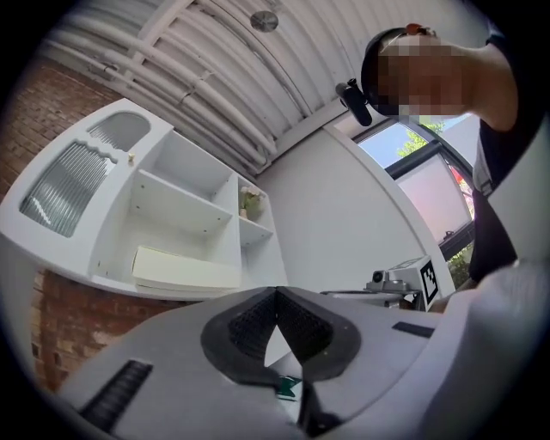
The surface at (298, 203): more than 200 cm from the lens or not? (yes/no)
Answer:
no
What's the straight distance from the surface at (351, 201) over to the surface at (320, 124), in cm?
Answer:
115.3 cm
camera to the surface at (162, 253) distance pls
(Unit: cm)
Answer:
20.8 cm
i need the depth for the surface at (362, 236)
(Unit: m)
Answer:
0.816 m
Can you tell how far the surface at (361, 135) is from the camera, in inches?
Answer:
47.2 in
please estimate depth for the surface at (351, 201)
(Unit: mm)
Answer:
952 mm
